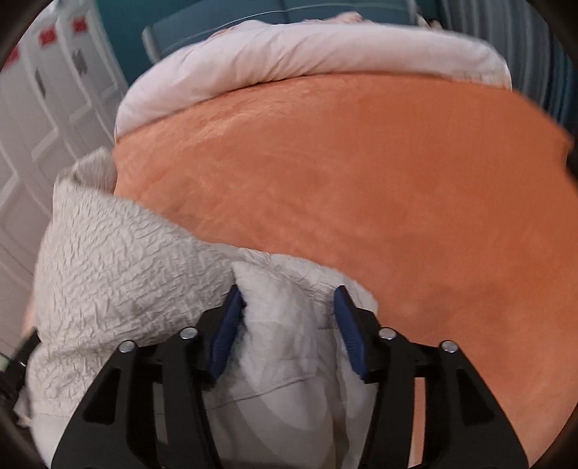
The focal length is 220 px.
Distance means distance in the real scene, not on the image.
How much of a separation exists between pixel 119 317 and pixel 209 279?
5.6 centimetres

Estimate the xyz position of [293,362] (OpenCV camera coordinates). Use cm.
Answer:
(0.2, 5.8, 8.9)

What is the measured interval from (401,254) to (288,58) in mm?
645

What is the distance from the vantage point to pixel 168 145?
1.453 ft

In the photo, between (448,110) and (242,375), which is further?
(448,110)

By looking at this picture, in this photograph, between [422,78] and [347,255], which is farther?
[422,78]

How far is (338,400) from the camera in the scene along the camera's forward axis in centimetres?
9.1

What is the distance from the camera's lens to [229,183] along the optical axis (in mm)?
284

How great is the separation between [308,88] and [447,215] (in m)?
0.461

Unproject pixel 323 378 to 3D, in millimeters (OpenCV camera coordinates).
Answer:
(17, 72, 94)

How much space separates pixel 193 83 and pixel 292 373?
812 mm

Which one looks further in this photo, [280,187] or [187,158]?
[187,158]

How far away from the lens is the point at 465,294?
0.132 metres

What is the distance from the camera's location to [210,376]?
63 mm

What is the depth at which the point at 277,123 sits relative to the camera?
364mm

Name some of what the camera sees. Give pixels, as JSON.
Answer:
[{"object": "wardrobe doors", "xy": [40, 108]}]

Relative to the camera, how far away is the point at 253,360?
8.6cm

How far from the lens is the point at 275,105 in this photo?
431 millimetres
